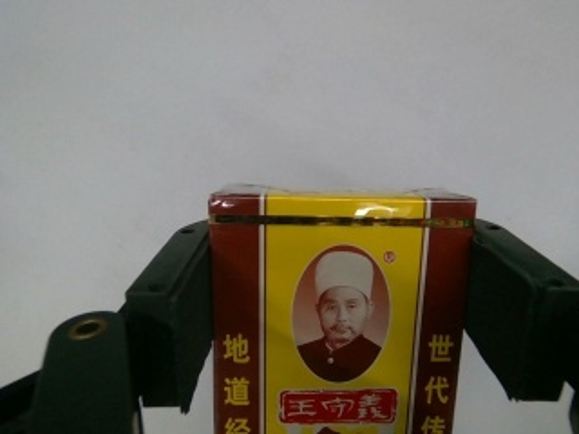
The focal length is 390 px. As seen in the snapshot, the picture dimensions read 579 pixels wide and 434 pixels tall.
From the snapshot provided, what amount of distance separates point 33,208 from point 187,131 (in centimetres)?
9.1

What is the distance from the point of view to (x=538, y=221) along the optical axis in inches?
7.68

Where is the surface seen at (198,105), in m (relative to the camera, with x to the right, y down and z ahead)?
(-0.053, -0.065, 0.233)

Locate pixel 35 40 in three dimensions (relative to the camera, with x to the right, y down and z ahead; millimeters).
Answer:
(-165, -115, 260)

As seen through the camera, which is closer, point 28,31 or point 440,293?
point 440,293

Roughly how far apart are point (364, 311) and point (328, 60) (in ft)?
0.63

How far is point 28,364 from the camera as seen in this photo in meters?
0.18

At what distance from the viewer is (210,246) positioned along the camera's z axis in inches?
3.39

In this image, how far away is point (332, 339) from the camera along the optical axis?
88 millimetres

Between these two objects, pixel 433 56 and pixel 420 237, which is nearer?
pixel 420 237

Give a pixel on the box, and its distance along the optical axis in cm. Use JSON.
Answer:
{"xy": [341, 313], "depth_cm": 8.7}

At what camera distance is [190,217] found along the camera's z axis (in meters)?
0.21

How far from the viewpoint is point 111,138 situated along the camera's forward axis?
8.97 inches

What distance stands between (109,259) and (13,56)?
16.1 centimetres

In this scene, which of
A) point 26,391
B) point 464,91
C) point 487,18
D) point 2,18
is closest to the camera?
point 26,391

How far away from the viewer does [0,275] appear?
0.657 ft

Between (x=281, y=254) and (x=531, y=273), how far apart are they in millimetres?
48

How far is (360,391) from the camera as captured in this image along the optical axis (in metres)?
0.09
